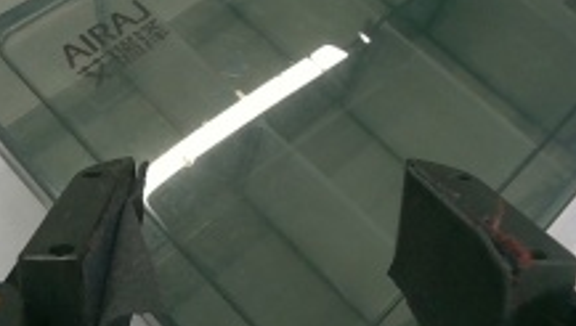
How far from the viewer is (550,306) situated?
7.5 cm

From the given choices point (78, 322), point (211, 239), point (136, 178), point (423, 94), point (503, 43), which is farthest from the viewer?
point (503, 43)

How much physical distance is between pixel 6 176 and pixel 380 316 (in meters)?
0.115

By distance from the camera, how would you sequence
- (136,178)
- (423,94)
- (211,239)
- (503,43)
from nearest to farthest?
(136,178) < (211,239) < (423,94) < (503,43)

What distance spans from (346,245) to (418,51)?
2.38 inches

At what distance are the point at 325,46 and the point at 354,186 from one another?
44 millimetres

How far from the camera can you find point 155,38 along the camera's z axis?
14.2cm

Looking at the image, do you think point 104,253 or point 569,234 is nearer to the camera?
point 104,253

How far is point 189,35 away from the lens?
195mm

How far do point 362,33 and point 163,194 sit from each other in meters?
0.078

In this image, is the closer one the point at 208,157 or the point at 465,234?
the point at 465,234

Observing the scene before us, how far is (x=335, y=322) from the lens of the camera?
11.8 centimetres

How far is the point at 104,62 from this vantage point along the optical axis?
0.135 metres

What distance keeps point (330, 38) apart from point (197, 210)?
7.7cm

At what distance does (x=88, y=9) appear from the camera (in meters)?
0.141

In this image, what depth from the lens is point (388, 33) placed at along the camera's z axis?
0.162m

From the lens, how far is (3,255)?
152mm

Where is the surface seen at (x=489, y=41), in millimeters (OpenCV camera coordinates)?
(64, -39, 196)

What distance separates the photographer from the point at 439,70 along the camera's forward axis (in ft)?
0.520

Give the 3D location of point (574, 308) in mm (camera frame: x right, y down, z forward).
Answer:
(34, 18, 74)

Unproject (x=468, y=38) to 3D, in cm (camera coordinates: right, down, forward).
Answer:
(5.9, -4.1, 20.1)

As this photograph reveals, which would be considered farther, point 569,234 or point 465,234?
point 569,234
